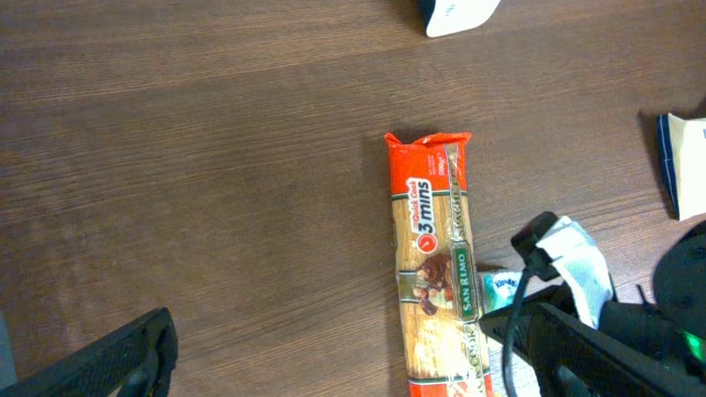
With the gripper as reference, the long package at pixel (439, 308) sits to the right.
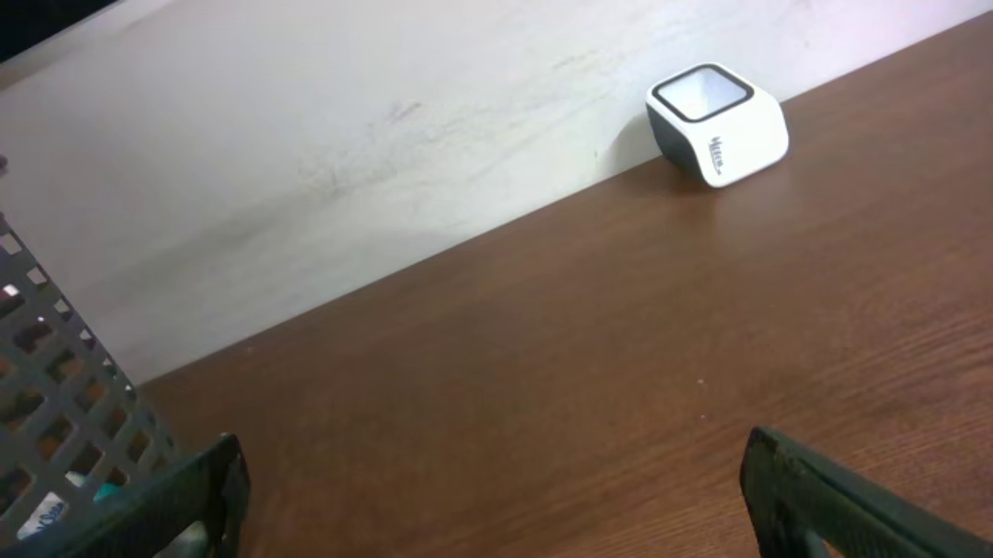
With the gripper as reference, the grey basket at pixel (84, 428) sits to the left.
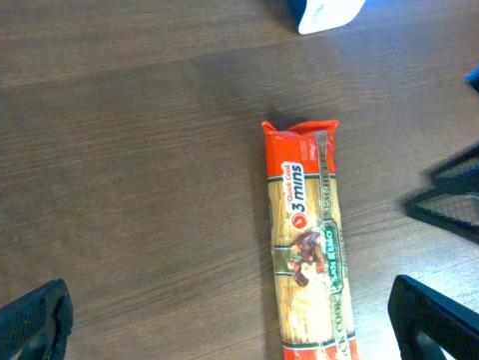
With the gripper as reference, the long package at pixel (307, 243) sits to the right.
